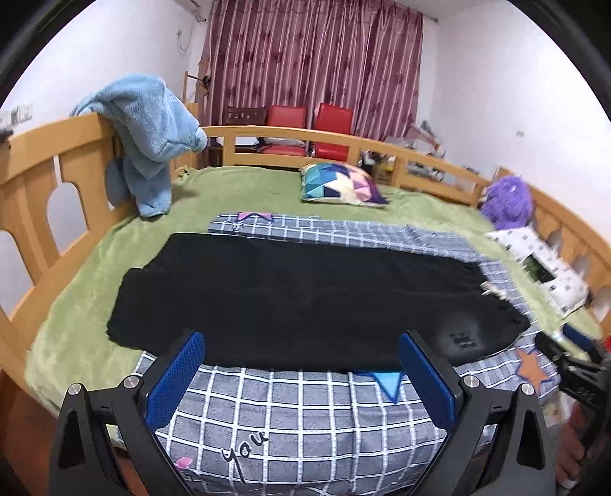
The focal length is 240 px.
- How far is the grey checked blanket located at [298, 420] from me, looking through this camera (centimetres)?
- about 26.3 centimetres
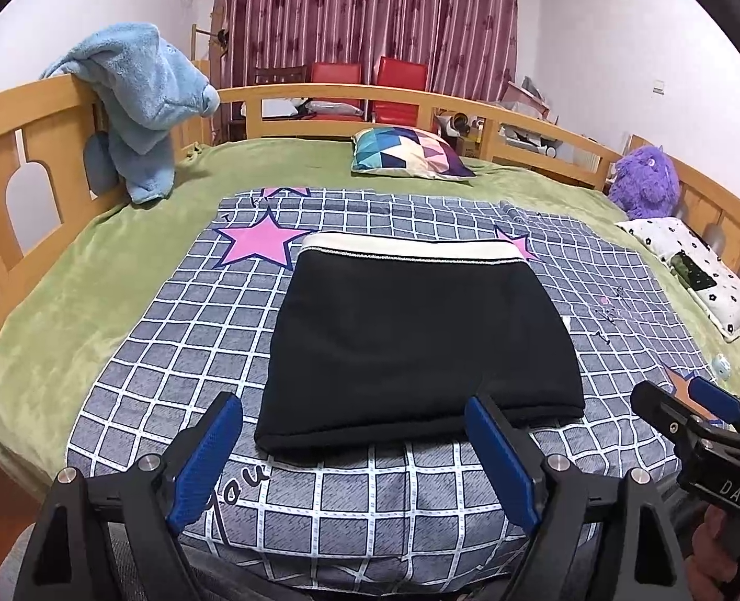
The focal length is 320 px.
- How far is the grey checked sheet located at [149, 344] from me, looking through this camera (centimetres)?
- about 30.5 centimetres
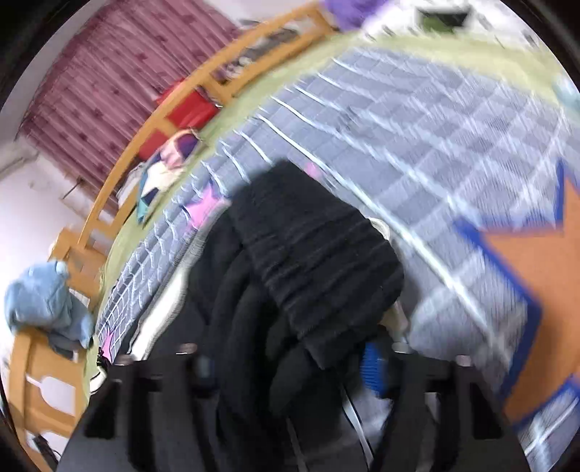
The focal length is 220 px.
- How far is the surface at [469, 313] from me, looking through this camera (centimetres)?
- about 8.1 centimetres
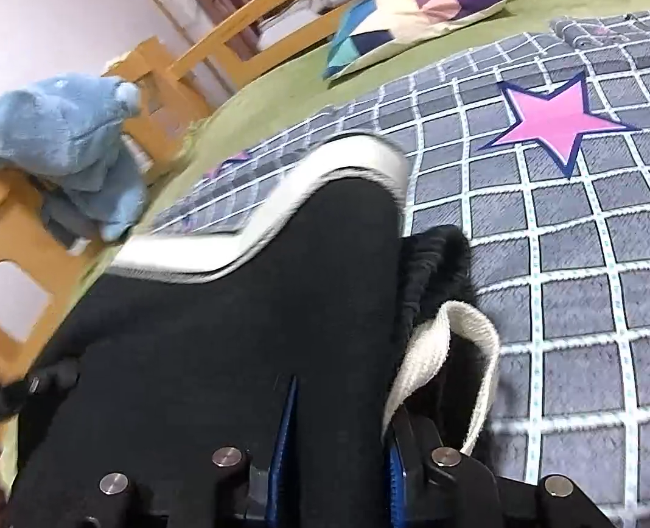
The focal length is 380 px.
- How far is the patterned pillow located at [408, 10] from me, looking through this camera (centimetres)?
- about 54.8 centimetres
